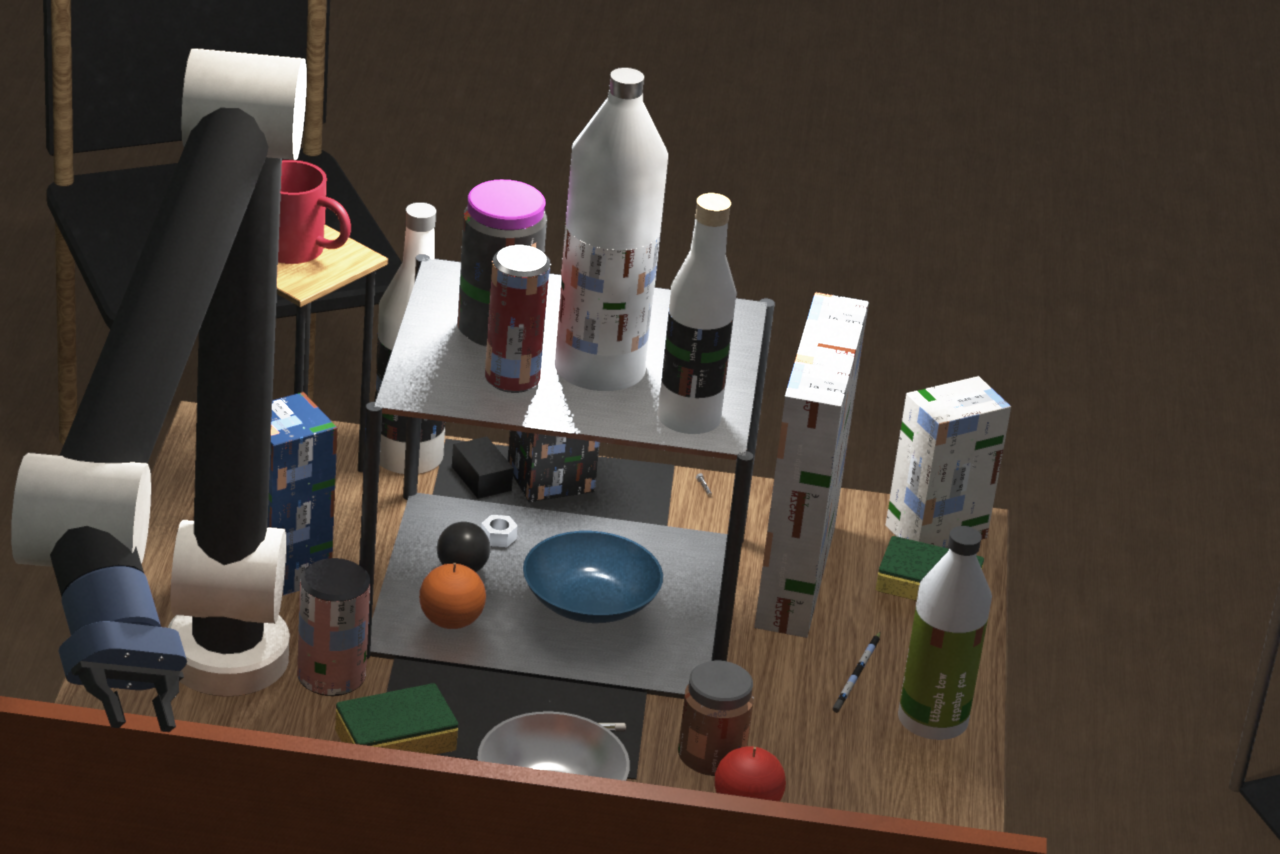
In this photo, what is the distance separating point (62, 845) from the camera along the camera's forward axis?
274.7 centimetres

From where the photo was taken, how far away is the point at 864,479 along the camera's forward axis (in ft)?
16.192

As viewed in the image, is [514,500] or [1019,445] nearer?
[514,500]

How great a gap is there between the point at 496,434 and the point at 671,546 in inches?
68.31

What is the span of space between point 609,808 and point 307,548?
58.0 centimetres

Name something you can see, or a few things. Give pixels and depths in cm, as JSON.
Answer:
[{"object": "can", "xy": [333, 626], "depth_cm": 294.6}, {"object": "bottle", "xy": [611, 242], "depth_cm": 285.7}]

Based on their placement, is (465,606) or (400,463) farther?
(400,463)

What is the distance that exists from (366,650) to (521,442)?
0.373 metres

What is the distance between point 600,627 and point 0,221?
2541 mm

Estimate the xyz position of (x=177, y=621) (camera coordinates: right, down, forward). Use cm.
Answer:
(-44.6, 18.8, 301.7)

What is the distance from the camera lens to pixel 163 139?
15.109ft

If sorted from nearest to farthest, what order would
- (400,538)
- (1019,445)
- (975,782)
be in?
(975,782)
(400,538)
(1019,445)

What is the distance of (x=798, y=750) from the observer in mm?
2992

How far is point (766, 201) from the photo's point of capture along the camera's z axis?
5647 mm

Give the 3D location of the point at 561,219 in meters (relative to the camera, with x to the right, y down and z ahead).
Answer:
(-0.139, -0.367, 5.530)

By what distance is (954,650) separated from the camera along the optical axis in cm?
296.3

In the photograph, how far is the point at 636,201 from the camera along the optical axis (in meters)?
2.837

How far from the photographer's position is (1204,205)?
227.44 inches
